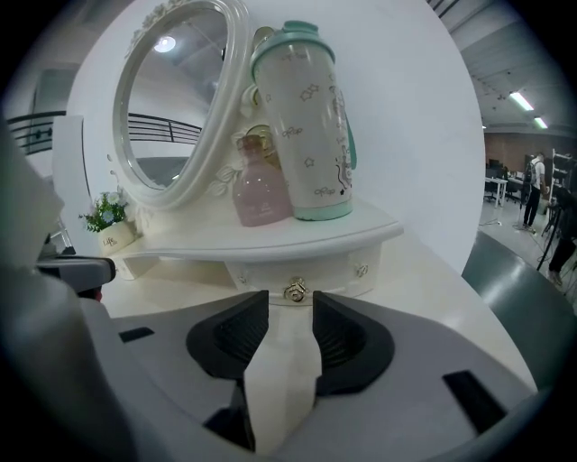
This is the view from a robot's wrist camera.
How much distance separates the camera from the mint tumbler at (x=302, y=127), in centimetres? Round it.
~9 centimetres
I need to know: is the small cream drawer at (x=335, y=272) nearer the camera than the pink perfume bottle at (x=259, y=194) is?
Yep
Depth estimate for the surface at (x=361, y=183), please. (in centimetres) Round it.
~19 centimetres
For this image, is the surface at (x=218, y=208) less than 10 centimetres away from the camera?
Nope
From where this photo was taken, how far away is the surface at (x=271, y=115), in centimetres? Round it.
~10 centimetres
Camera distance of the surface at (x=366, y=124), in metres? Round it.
~0.16 metres
